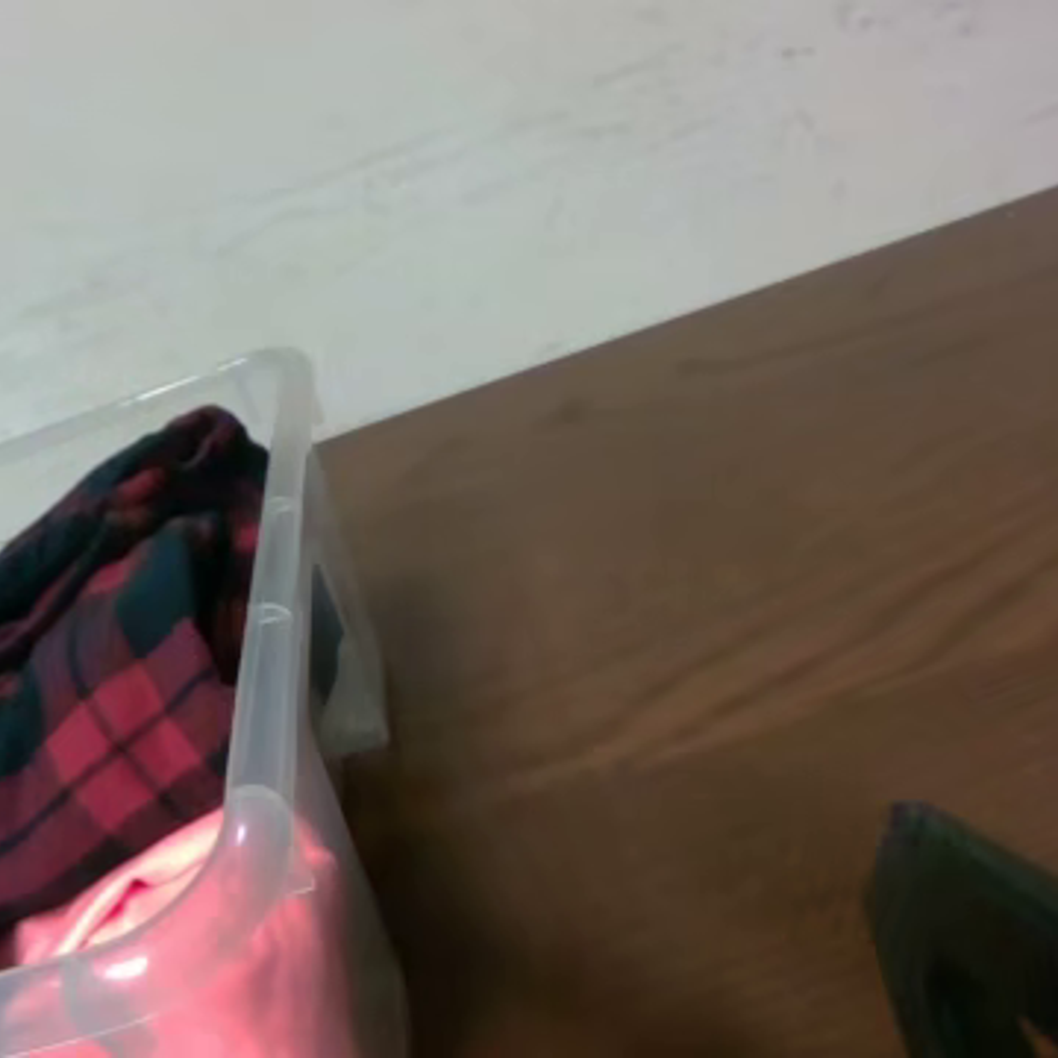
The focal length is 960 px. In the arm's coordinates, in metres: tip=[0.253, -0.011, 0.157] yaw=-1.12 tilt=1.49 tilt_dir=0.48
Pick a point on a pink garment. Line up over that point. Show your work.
Pink garment: pixel (265, 1009)
Where the gripper would land: below the image
Offset right in the image ~ -0.055 m
Offset up in the image ~ 0.043 m
Image right, in the arm's axes = (cos(yaw), sin(yaw)) = (cos(-1.12), sin(-1.12)) = (0.436, -0.900)
Image up, in the arm's axes = (-sin(yaw), cos(yaw)) = (0.900, 0.436)
Move = offset right * image right + offset up * image up = -0.055 * (0.436, -0.900) + 0.043 * (0.900, 0.436) = (0.015, 0.068) m
Target = tip + move = (0.253, -0.011) + (0.015, 0.068) = (0.268, 0.057) m
Distance to move = sqrt(0.015**2 + 0.068**2) = 0.070 m
Lined up before the move (within 0.02 m)? 0.070 >= 0.02, so no
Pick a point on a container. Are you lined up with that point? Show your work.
Container: pixel (142, 997)
Where the gripper would land: below the image
Offset right in the image ~ -0.061 m
Offset up in the image ~ 0.028 m
Image right, in the arm's axes = (cos(yaw), sin(yaw)) = (cos(-1.12), sin(-1.12)) = (0.436, -0.900)
Image up, in the arm's axes = (-sin(yaw), cos(yaw)) = (0.900, 0.436)
Move = offset right * image right + offset up * image up = -0.061 * (0.436, -0.900) + 0.028 * (0.900, 0.436) = (-0.001, 0.067) m
Target = tip + move = (0.253, -0.011) + (-0.001, 0.067) = (0.252, 0.056) m
Distance to move = sqrt((-0.001)**2 + 0.067**2) = 0.067 m
Lined up (within 0.02 m)? 0.067 >= 0.02, so no
